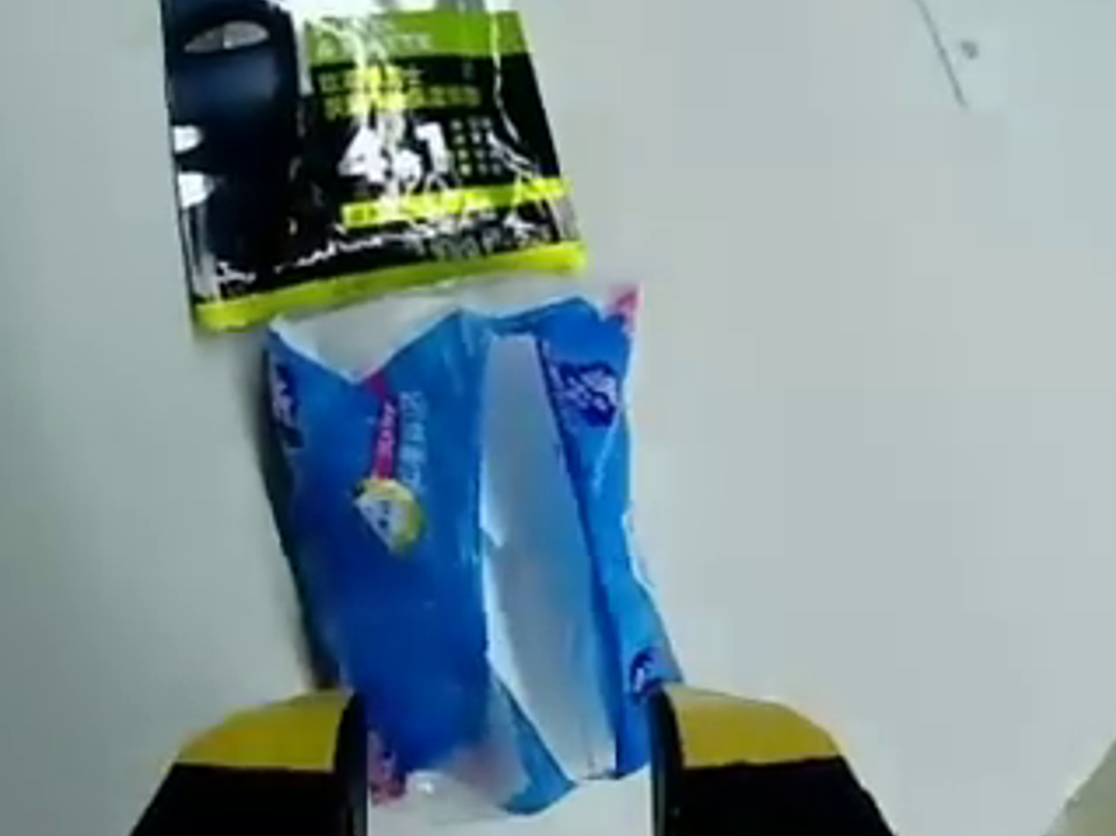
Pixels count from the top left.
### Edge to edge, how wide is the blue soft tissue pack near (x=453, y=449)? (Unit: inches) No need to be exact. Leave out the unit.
3

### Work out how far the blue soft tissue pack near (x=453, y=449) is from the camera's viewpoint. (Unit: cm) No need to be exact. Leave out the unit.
16

